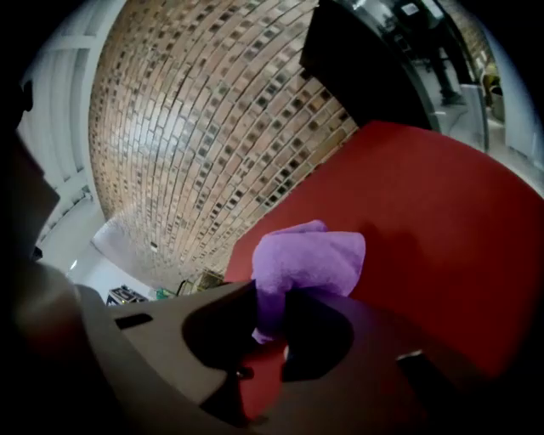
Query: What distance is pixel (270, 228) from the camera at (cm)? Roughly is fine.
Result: That's 44 cm.
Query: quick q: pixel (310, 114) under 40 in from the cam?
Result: Yes.
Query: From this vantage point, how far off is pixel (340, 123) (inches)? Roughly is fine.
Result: It's 19 in away.
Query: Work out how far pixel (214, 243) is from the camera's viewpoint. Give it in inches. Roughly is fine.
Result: Roughly 44 in from the viewpoint.
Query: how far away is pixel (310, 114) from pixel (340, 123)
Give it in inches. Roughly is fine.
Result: About 6 in apart.
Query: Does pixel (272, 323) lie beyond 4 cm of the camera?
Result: Yes.
